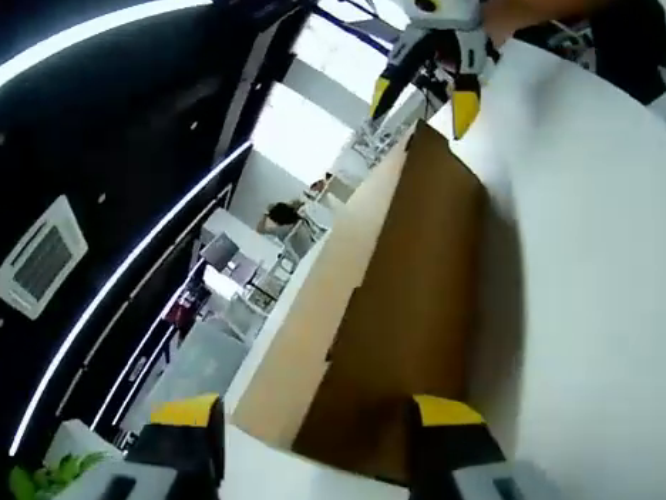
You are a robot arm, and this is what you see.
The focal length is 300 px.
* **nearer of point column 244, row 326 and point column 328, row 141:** point column 244, row 326
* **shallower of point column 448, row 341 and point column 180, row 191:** point column 448, row 341
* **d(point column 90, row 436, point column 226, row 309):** 3.9 m
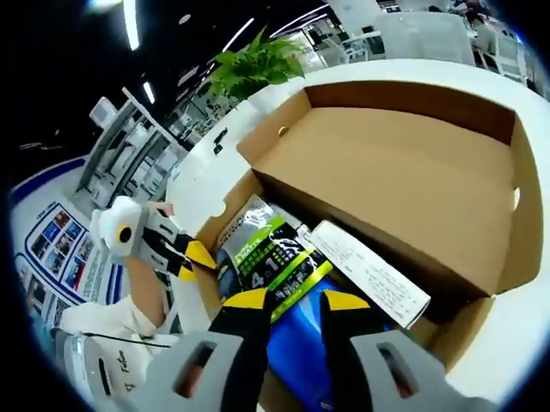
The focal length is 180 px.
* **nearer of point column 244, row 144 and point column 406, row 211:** point column 406, row 211
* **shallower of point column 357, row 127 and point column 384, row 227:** point column 384, row 227
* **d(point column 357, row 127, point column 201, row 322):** 0.4 m
